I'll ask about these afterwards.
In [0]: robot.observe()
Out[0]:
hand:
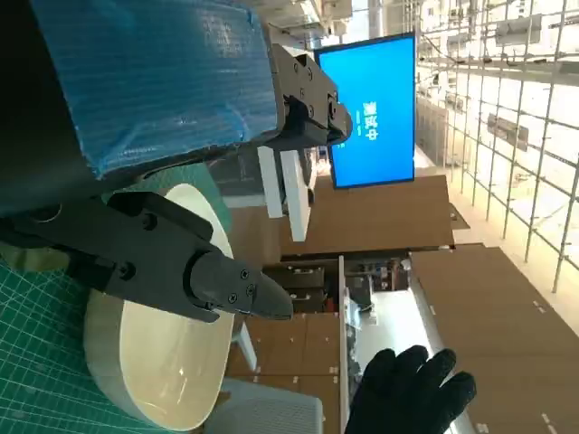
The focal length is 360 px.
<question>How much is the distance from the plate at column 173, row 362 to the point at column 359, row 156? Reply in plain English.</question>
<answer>Straight-line distance, the plate at column 173, row 362 to the point at column 359, row 156: 45.8 inches.</answer>
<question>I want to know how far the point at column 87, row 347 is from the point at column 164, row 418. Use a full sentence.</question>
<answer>The point at column 87, row 347 and the point at column 164, row 418 sit about 4.6 inches from each other.</answer>
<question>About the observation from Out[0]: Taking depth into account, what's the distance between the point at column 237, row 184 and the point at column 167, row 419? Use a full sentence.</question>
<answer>The distance separating the point at column 237, row 184 and the point at column 167, row 419 is roughly 56.9 inches.</answer>
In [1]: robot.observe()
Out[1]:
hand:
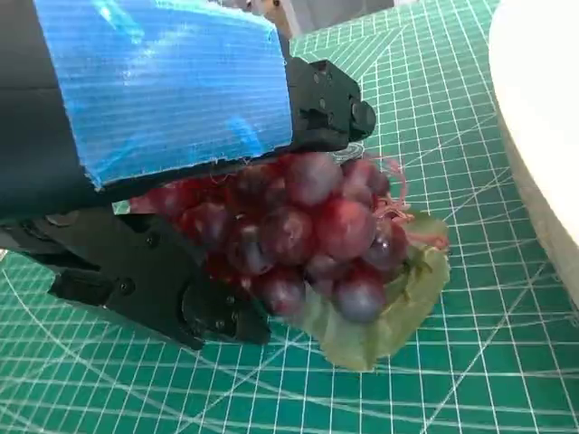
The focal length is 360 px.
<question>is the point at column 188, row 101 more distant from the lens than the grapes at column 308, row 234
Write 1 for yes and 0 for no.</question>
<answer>0</answer>
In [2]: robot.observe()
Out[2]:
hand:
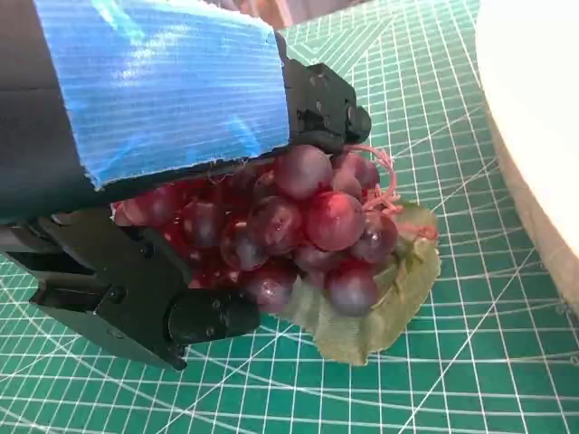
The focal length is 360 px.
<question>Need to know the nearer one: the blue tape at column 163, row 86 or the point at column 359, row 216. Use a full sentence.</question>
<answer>Between the blue tape at column 163, row 86 and the point at column 359, row 216, the one that comes first in depth is the blue tape at column 163, row 86.</answer>
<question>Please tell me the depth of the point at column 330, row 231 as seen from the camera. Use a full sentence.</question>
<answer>From the lens, the point at column 330, row 231 is about 4.0 inches away.</answer>
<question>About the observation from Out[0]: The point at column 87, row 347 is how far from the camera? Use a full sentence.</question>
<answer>The point at column 87, row 347 is at a depth of 10.8 inches.</answer>
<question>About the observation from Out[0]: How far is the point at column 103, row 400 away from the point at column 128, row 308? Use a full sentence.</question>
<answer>The point at column 103, row 400 and the point at column 128, row 308 are 3.1 inches apart.</answer>
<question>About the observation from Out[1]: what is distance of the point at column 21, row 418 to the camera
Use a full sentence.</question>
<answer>Seen from the camera, the point at column 21, row 418 lies at a depth of 6.0 inches.</answer>
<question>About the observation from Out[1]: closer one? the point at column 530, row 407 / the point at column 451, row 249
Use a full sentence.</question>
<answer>From the camera's viewpoint, the closer of the point at column 530, row 407 and the point at column 451, row 249 is the point at column 530, row 407.</answer>
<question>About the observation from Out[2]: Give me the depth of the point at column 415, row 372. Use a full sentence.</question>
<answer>As far as I can tell, the point at column 415, row 372 is 4.3 inches from the camera.</answer>
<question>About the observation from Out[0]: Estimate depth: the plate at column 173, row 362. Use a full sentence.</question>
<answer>Along the camera's viewing axis, the plate at column 173, row 362 is 16.1 inches out.</answer>
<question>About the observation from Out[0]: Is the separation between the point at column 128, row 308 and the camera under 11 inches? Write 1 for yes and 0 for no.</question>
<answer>0</answer>
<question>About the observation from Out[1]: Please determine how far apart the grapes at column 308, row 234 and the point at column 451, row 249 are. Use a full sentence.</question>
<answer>Going straight from the grapes at column 308, row 234 to the point at column 451, row 249 covers 2.5 inches.</answer>
